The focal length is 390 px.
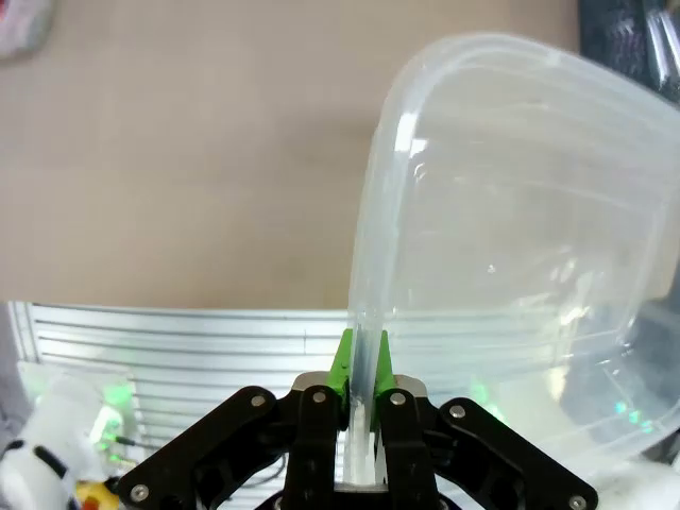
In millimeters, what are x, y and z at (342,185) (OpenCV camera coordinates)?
(3, -75, 379)

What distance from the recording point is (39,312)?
49.5 centimetres

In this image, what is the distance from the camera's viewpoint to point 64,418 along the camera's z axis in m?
0.444

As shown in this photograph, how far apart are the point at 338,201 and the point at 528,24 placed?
0.314 m

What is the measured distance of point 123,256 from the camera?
14.27 inches

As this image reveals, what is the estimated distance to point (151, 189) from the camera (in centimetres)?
35.0

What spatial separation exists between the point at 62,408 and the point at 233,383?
291 mm

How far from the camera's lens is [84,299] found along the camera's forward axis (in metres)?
0.366

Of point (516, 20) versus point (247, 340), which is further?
point (247, 340)

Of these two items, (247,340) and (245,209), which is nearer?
(245,209)

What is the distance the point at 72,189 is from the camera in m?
0.334

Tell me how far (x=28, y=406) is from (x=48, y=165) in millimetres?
500

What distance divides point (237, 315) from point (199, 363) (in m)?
0.106

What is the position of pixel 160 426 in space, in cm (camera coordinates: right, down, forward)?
(-31.0, 28.8, 57.5)

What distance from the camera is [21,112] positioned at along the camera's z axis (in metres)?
0.298

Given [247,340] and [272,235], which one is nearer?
[272,235]

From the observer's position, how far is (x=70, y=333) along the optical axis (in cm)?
51.2

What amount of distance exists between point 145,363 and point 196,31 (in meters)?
0.484

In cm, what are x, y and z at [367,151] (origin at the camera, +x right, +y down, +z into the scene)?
(2.7, -10.9, 37.3)

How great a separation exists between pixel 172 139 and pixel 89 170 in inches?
3.89

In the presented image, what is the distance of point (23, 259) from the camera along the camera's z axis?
342 mm
